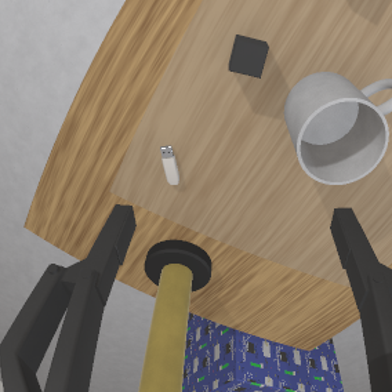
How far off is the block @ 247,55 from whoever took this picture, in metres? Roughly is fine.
approximately 0.26 m
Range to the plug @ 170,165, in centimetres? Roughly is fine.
approximately 36 cm
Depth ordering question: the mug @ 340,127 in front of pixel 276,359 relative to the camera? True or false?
true
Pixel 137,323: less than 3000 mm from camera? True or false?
true
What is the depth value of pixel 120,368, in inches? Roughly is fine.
approximately 90 in
